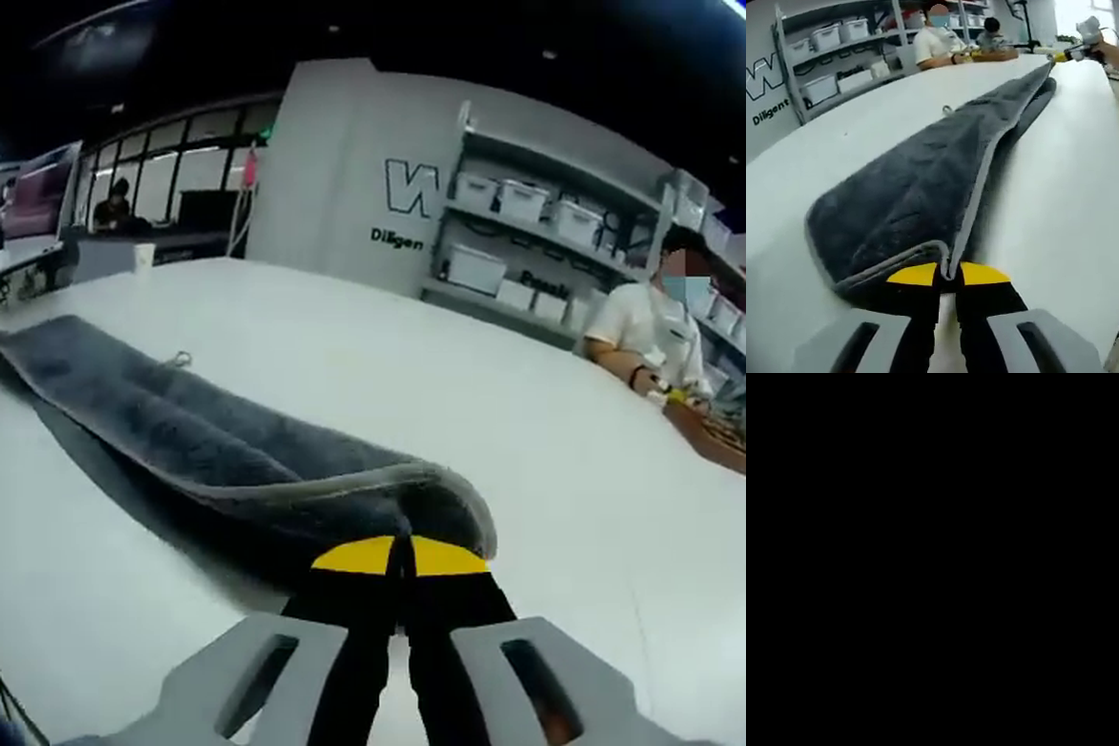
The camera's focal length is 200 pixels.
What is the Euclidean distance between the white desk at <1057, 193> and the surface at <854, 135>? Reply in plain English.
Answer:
As the crow flies, the white desk at <1057, 193> to the surface at <854, 135> is 46.1 centimetres.
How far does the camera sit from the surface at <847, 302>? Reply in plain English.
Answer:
In this image, the depth of the surface at <847, 302> is roughly 14.5 centimetres.
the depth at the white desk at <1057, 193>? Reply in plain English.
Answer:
From where the picture was taken, the white desk at <1057, 193> is about 18.3 centimetres away.
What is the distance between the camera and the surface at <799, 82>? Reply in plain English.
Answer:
In camera coordinates, the surface at <799, 82> has a depth of 189.3 centimetres.
